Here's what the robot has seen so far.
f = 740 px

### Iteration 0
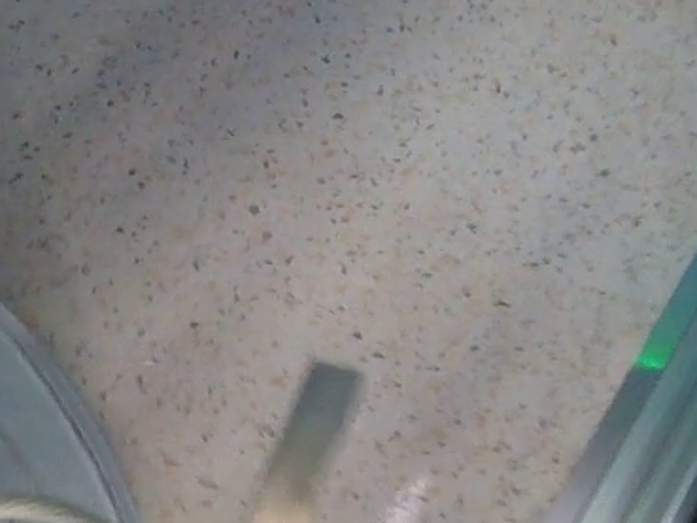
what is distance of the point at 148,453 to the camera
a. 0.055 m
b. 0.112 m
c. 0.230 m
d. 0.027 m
c
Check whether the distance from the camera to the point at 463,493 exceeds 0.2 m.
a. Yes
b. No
a
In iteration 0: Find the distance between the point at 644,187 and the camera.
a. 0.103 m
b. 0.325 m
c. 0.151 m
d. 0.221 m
b

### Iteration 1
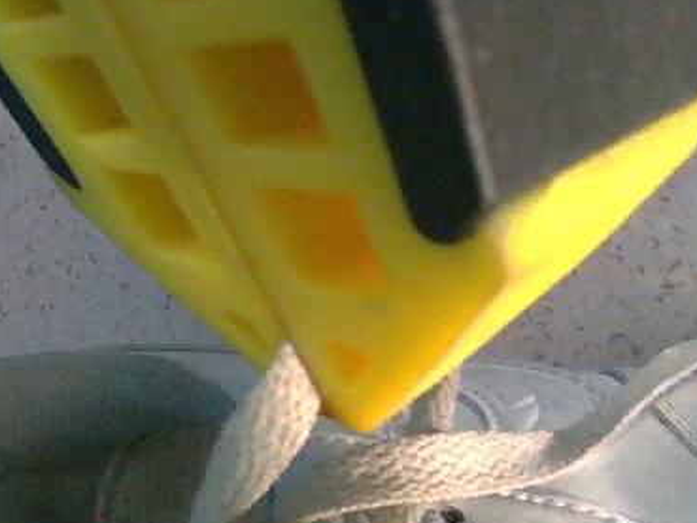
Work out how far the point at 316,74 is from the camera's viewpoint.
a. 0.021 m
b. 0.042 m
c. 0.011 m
b
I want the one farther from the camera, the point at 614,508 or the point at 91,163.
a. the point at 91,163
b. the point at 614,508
b
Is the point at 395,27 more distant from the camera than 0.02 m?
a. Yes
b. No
a

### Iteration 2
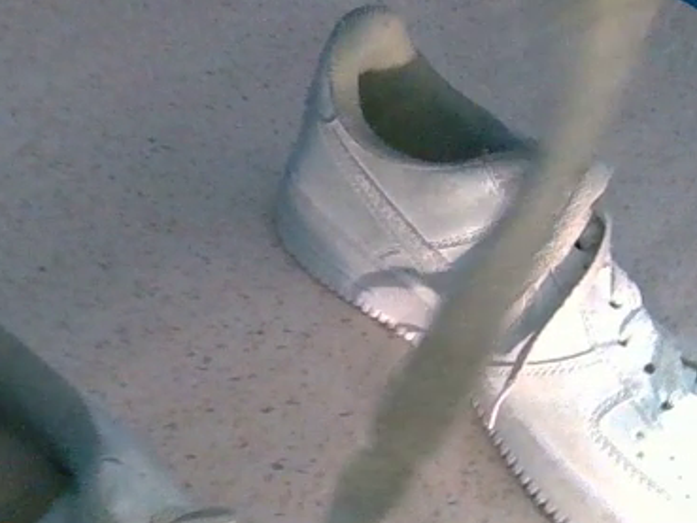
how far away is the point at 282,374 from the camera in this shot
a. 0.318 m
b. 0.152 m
a

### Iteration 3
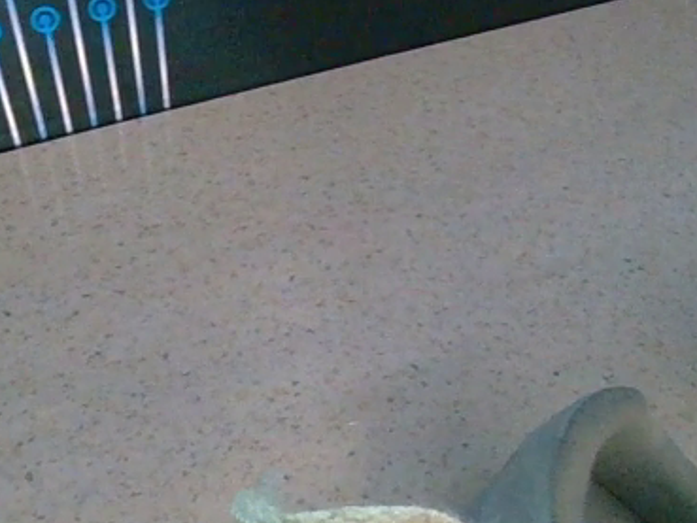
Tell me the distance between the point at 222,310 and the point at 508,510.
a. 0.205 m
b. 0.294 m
a
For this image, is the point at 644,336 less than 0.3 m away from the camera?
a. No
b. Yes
a
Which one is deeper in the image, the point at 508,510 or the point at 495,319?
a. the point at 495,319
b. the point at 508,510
a
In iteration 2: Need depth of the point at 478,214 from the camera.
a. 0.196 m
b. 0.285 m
b
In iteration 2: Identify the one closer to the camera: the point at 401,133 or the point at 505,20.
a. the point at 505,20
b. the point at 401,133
b
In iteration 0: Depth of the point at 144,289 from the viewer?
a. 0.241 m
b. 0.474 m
a
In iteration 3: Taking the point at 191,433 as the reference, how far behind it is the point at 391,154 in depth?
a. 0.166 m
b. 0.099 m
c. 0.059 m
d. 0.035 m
a
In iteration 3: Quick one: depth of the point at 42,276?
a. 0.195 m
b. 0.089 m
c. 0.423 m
c
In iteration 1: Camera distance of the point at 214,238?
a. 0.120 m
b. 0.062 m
b
